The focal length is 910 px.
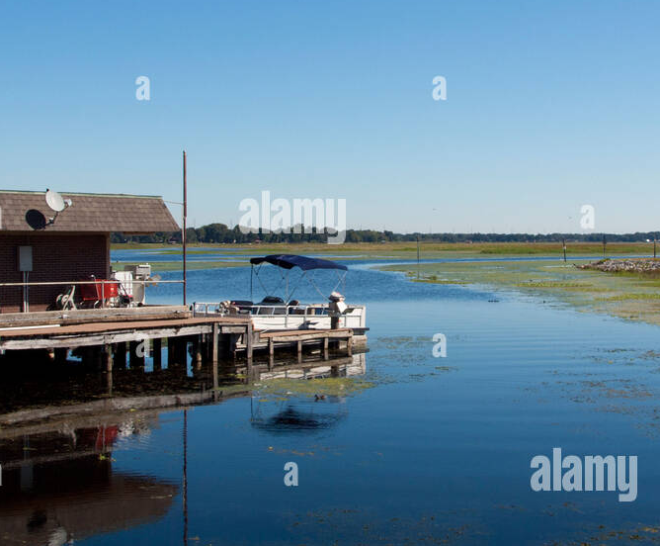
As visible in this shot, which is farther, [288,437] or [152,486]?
[288,437]

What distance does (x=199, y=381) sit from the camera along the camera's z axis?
3106 cm

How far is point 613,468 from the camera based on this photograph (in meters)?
18.6

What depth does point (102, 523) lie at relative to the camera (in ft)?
48.8

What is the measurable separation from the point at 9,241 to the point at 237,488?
17.3m

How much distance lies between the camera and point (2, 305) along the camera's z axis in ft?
101

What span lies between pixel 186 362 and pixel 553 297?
42626mm

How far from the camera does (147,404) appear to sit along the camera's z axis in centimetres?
2638

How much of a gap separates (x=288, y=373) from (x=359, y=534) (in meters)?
18.7

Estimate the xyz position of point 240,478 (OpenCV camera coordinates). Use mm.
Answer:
(-1784, 4069, 18010)

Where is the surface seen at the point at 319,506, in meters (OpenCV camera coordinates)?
(-0.19, 4.10, 15.99)

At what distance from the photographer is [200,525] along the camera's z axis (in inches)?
584

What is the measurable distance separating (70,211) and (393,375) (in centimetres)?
1261

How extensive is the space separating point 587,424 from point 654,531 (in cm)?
821

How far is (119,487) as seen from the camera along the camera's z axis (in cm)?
1713

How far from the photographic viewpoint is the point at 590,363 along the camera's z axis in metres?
33.9

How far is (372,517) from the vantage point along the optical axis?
50.3 ft

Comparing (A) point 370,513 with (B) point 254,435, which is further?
(B) point 254,435

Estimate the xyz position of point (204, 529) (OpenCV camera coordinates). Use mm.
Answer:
(-2039, 4136, 14622)

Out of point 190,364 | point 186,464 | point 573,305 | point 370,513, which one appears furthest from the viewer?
point 573,305

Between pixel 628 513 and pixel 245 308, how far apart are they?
24.8 metres

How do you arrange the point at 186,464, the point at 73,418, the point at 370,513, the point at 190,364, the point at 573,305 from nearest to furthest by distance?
the point at 370,513 → the point at 186,464 → the point at 73,418 → the point at 190,364 → the point at 573,305

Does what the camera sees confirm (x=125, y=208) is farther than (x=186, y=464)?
Yes
